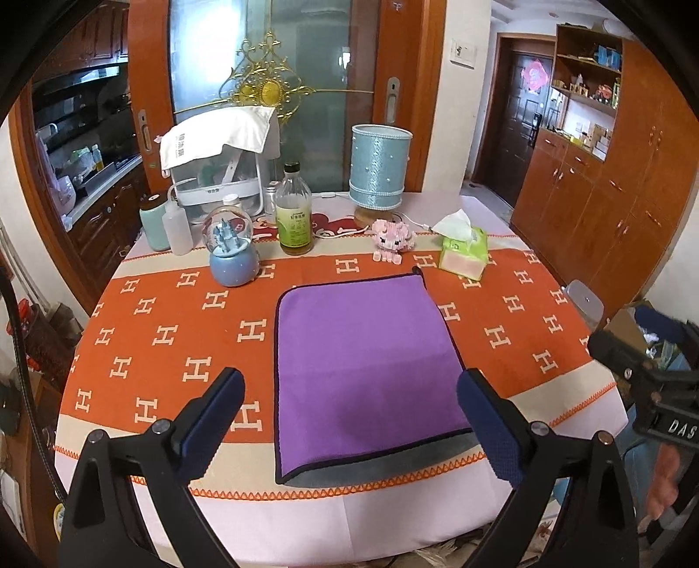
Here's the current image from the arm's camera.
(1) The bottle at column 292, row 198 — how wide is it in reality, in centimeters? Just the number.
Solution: 6.9
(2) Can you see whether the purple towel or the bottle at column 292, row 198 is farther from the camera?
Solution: bottle
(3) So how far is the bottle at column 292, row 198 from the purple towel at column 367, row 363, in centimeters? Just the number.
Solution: 32.5
